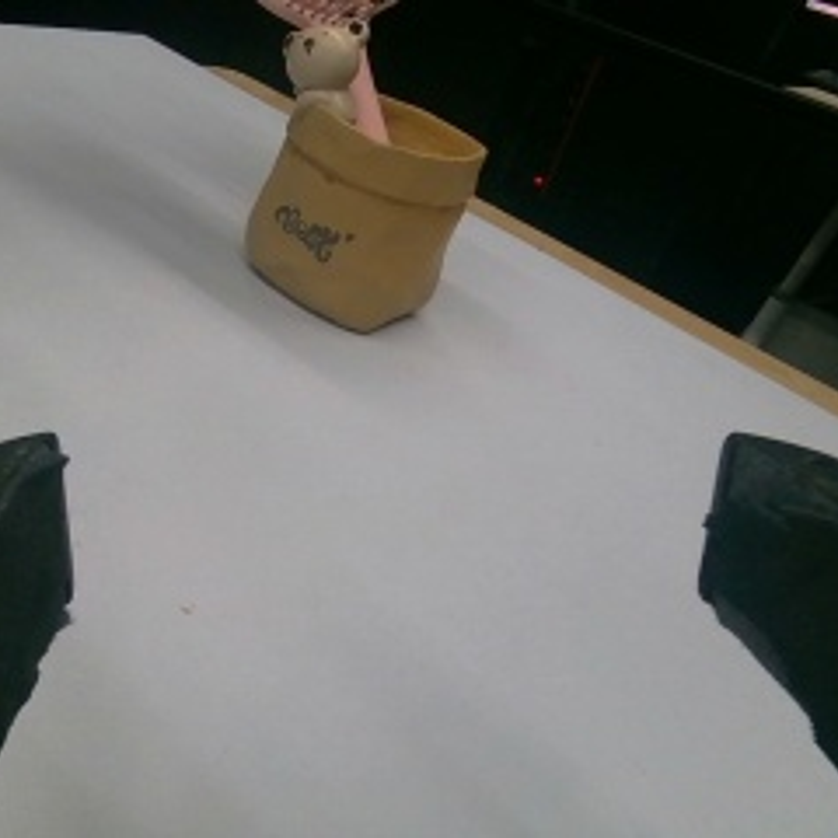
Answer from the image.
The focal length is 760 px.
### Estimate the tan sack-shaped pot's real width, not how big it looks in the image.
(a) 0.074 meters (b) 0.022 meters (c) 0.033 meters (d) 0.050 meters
a

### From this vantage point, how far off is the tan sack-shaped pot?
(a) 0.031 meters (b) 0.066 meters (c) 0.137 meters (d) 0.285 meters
d

